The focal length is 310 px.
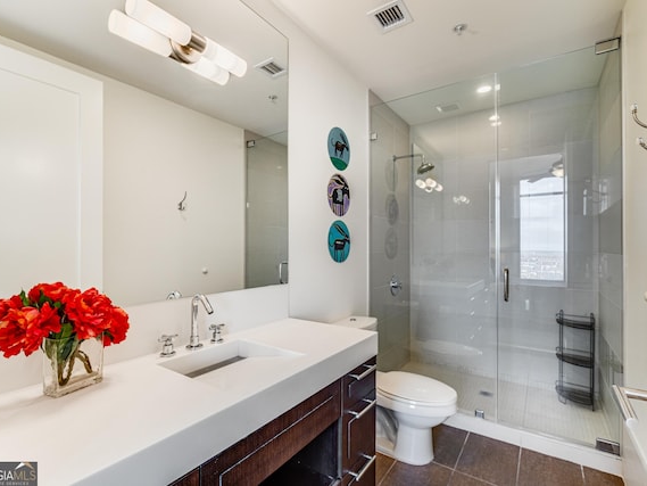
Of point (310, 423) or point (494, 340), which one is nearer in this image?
point (310, 423)

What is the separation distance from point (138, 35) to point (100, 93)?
28 cm

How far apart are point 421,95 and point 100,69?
2.43m

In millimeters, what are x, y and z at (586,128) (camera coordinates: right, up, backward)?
(2068, 902, -2426)

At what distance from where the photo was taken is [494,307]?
2709 mm

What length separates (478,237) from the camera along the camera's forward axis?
2.79 meters

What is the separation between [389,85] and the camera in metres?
2.60

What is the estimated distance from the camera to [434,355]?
116 inches

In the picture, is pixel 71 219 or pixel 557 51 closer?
pixel 71 219

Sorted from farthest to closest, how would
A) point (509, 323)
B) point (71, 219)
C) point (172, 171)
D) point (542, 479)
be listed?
1. point (509, 323)
2. point (542, 479)
3. point (172, 171)
4. point (71, 219)

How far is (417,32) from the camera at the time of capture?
1.90 meters

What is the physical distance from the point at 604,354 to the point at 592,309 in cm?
37

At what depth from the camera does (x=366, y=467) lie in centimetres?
137

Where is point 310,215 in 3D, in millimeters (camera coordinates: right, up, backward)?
(-76, 169, -1953)

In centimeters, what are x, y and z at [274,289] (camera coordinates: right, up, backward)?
(-27, -26, -172)

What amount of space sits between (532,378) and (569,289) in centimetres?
81

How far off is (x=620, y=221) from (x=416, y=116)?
1.80m

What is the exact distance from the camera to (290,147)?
182 centimetres

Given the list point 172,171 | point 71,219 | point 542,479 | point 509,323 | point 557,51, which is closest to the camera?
point 71,219

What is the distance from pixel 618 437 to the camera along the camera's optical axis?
185 centimetres

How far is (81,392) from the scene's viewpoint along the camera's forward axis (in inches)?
35.0

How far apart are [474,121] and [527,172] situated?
64 centimetres

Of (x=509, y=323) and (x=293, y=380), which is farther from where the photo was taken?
(x=509, y=323)
